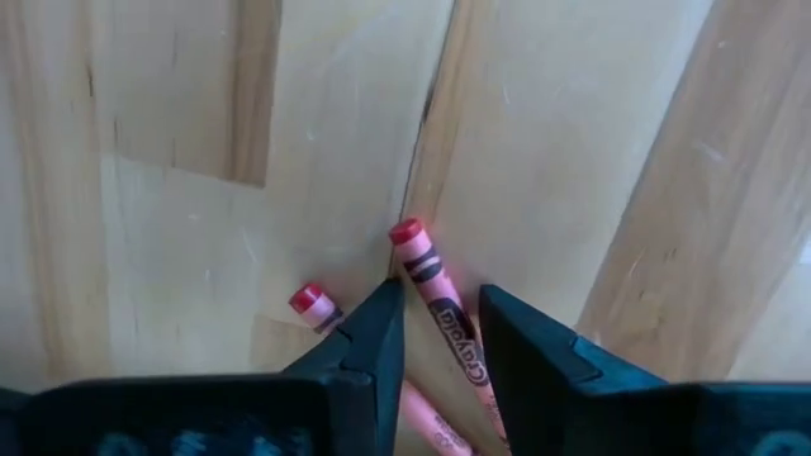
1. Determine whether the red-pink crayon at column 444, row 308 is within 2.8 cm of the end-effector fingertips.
yes
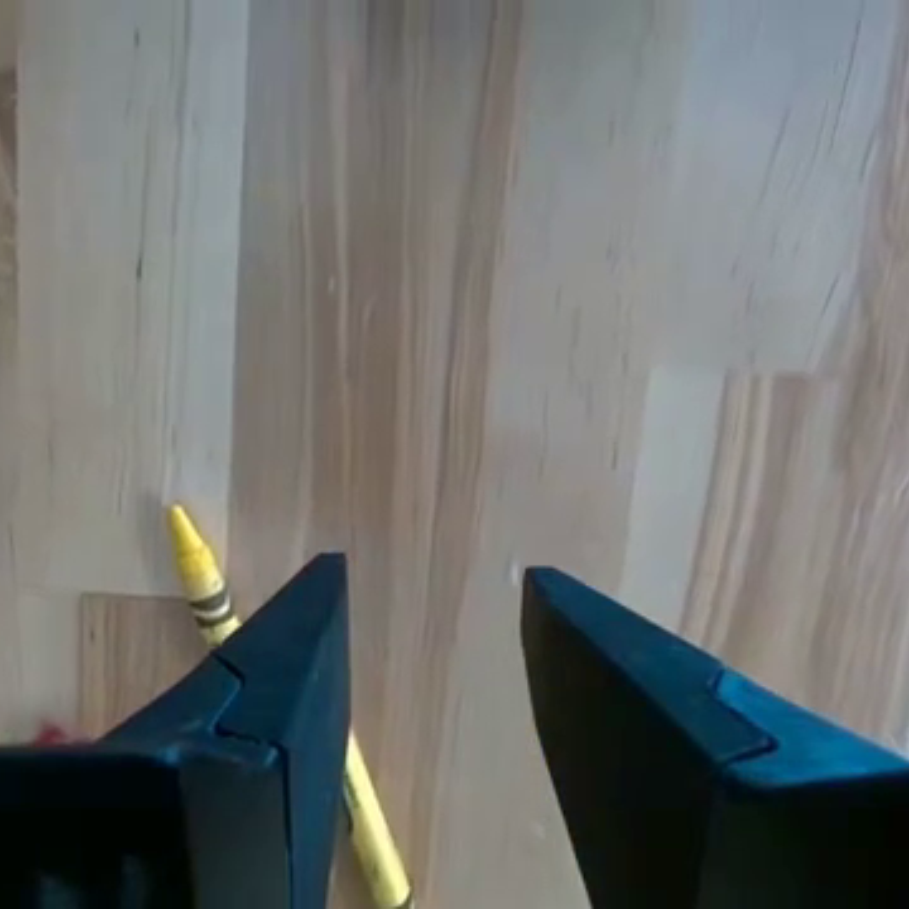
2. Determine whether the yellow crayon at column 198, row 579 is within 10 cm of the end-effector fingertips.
yes
